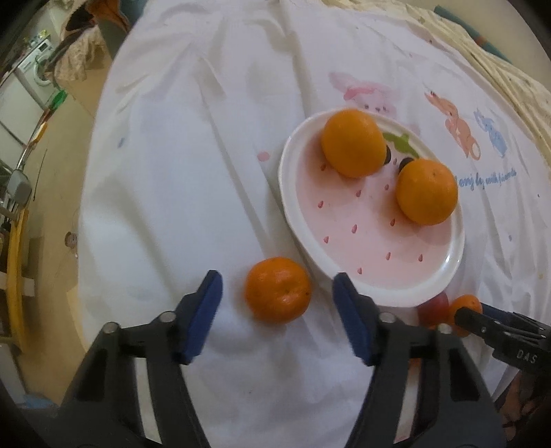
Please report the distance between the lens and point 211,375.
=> Approximately 11.3 cm.
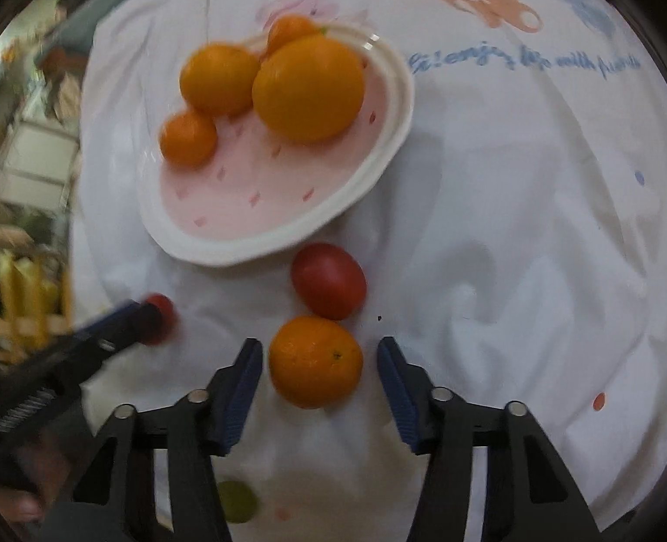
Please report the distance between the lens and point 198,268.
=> Approximately 15.4 cm.
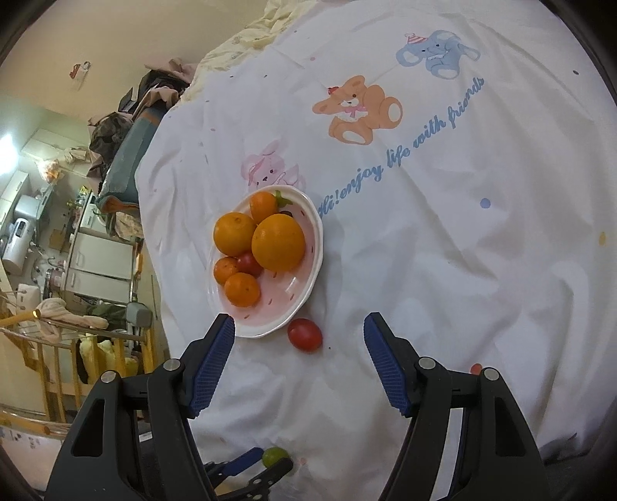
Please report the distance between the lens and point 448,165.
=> Approximately 18.0 cm.
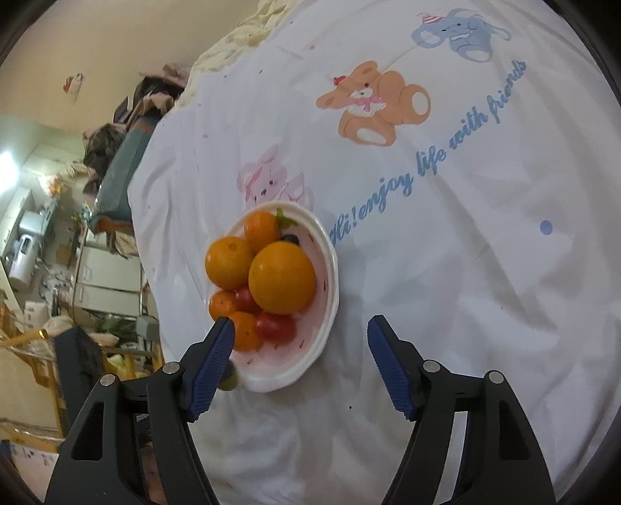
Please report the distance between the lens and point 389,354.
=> Approximately 8.5 cm.
